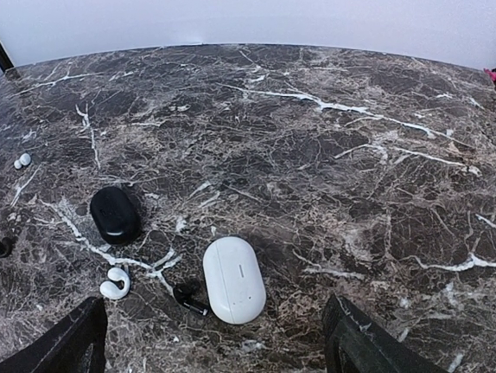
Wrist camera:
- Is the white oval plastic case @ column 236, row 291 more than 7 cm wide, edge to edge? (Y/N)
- N
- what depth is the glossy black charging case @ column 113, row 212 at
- around 25.1 cm
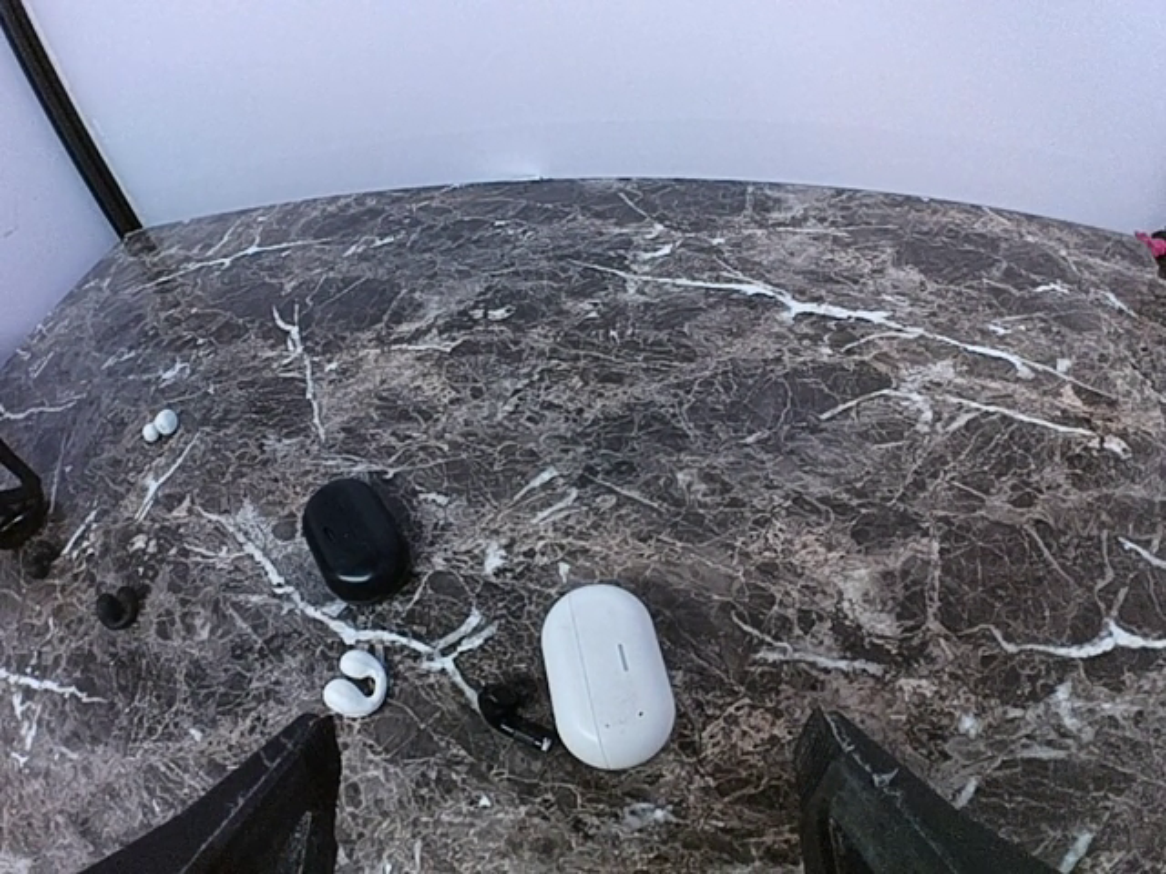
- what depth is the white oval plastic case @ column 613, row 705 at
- around 18.5 cm
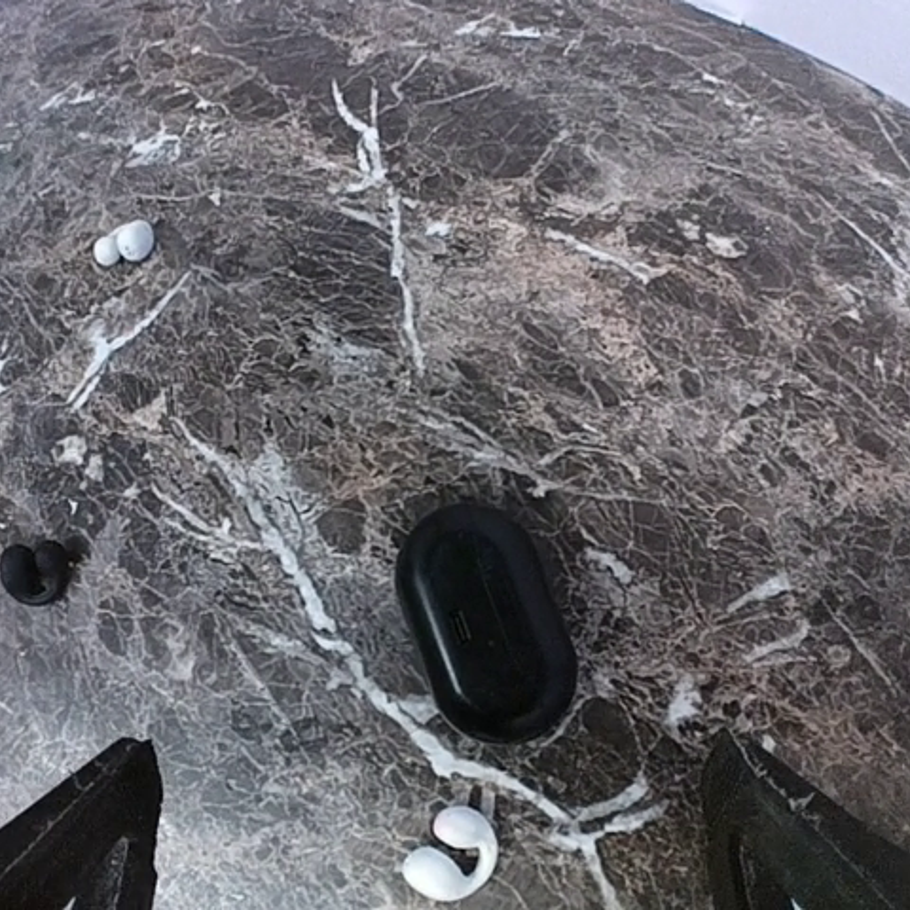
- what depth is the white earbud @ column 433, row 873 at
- around 14.8 cm
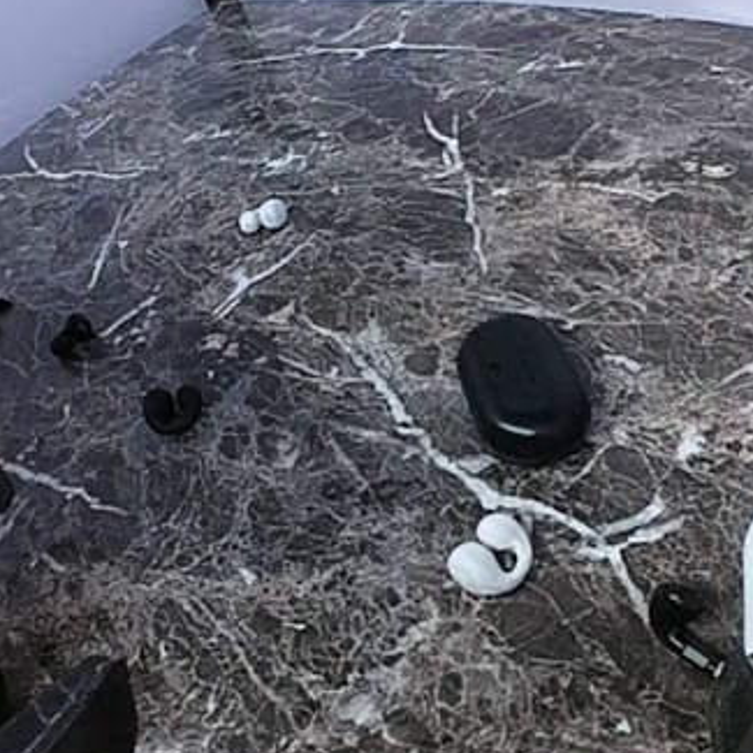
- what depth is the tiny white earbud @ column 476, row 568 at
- around 23.1 cm
